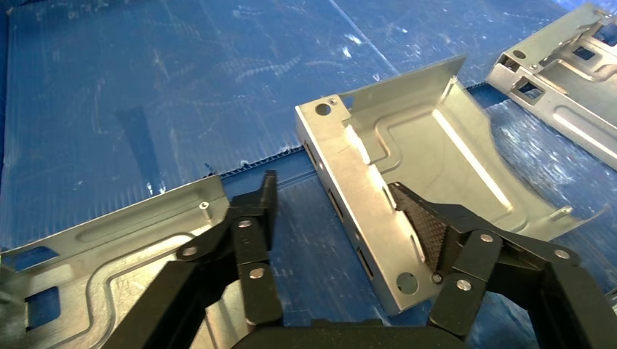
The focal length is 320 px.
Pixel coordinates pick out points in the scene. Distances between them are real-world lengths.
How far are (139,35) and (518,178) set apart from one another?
10.96 inches

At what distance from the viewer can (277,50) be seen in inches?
9.17

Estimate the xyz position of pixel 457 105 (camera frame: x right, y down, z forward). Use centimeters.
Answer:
(9.3, -4.6, 19.8)

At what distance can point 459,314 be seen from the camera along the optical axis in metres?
0.076

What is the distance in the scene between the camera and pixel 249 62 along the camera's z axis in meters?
0.224

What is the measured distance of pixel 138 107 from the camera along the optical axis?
197 mm

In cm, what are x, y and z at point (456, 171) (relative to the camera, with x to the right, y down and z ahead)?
(8.4, -0.4, 18.0)

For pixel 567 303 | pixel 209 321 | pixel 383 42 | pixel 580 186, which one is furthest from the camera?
pixel 383 42

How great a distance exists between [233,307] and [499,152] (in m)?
0.171

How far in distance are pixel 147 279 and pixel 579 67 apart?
31.4 cm

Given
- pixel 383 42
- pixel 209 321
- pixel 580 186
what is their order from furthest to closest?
pixel 383 42
pixel 580 186
pixel 209 321

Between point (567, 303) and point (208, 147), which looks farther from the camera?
point (208, 147)

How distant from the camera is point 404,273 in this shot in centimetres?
13.1

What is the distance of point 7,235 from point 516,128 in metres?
0.286

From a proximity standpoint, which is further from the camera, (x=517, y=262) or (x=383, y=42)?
(x=383, y=42)

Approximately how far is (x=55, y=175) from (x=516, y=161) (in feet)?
0.850

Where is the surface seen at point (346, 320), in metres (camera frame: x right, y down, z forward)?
(0.016, 0.060, 0.134)

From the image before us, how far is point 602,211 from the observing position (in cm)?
16.8

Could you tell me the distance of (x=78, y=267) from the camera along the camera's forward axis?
0.138 meters

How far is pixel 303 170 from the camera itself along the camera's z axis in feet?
0.576

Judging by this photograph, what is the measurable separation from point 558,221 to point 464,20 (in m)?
0.185

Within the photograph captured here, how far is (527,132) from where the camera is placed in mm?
198

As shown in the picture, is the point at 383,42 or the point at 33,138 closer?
the point at 33,138
